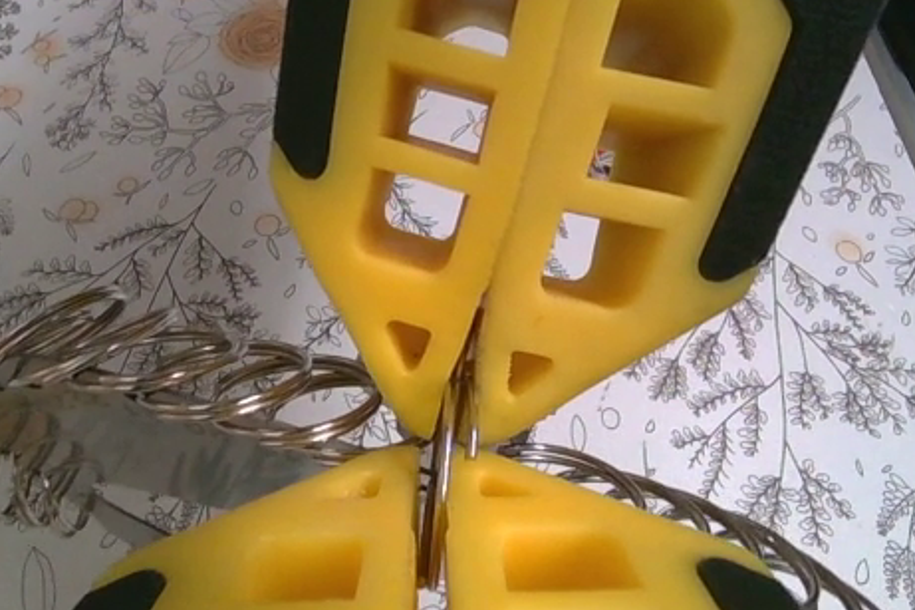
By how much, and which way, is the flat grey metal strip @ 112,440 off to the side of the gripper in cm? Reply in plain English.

The left/right displacement of the flat grey metal strip @ 112,440 relative to the tool tip is 8.7 centimeters to the left.

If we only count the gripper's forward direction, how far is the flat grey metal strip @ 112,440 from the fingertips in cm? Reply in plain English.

For the fingertips to be even with the flat grey metal strip @ 112,440, the arm must advance 9.5 centimeters.

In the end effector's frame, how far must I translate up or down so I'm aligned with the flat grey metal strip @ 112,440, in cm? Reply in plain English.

For the arm to point straight at the flat grey metal strip @ 112,440, its up/down shift in the end effector's frame is 8.3 centimeters down.

